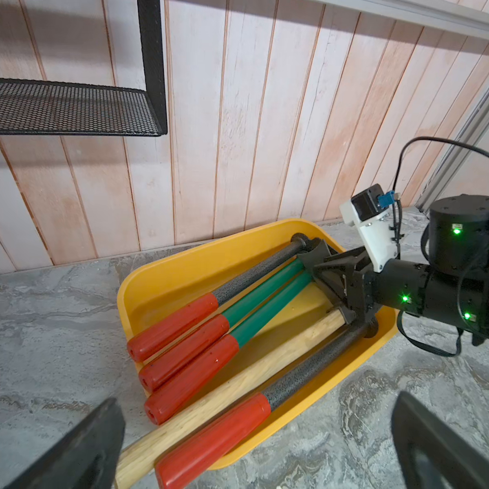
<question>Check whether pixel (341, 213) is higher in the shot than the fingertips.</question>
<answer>Yes.</answer>
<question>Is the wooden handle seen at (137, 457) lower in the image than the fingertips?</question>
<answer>Yes.</answer>
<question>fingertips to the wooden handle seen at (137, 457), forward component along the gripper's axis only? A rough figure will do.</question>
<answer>2 inches.</answer>
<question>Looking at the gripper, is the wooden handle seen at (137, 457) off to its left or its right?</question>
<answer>Looks like left.</answer>
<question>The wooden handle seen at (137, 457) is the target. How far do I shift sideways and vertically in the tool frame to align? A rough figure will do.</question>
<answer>Move 4 inches to the left and 6 inches down.</answer>
